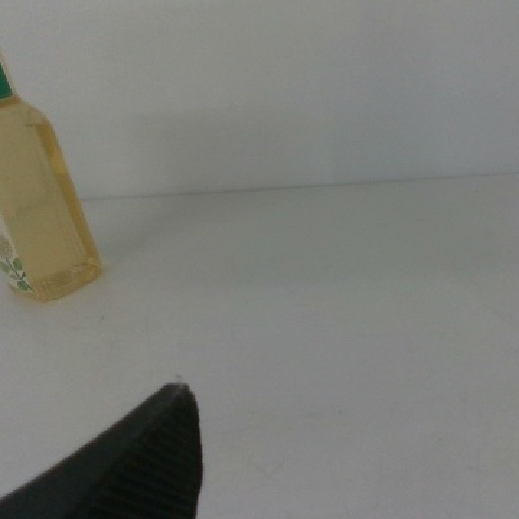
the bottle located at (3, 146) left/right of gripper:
Left
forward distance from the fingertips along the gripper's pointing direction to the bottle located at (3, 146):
0.33 metres
